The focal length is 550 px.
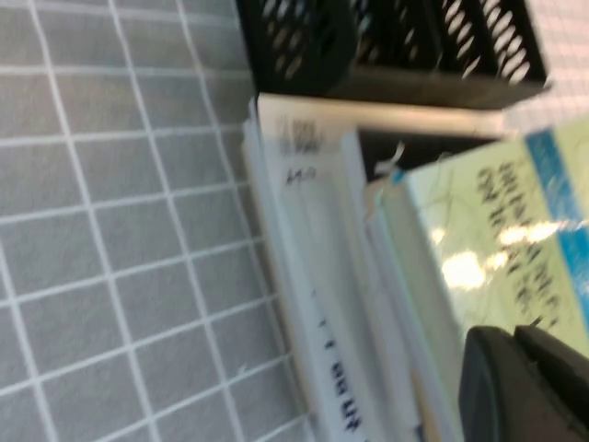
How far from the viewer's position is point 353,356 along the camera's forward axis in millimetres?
327

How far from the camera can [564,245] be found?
32.4 cm

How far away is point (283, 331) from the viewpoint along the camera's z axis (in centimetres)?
36.9

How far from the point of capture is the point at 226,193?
369 mm

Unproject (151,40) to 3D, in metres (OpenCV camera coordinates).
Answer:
(-0.092, -0.124, 0.368)

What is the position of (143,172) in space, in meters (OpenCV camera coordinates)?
(-0.089, -0.034, 0.336)

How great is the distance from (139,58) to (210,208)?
0.348ft

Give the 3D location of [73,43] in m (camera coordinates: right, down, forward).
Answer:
(-0.130, -0.110, 0.333)

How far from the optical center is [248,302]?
357 millimetres

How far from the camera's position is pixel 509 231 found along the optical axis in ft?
0.941

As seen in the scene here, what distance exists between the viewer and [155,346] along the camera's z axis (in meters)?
0.312

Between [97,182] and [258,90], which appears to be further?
[258,90]

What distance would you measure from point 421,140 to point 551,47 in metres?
0.511

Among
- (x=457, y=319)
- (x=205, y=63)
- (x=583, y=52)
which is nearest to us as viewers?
(x=457, y=319)

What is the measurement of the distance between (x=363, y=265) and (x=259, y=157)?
91 millimetres

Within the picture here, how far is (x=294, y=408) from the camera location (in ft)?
1.176

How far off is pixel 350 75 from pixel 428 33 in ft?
0.592

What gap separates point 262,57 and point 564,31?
596 millimetres

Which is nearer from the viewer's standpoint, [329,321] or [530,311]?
[530,311]

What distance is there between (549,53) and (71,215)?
0.684 metres

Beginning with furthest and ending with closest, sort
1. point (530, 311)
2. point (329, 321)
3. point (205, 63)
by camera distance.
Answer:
point (205, 63), point (329, 321), point (530, 311)

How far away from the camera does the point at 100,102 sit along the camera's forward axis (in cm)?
33.3

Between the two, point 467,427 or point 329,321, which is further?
point 329,321
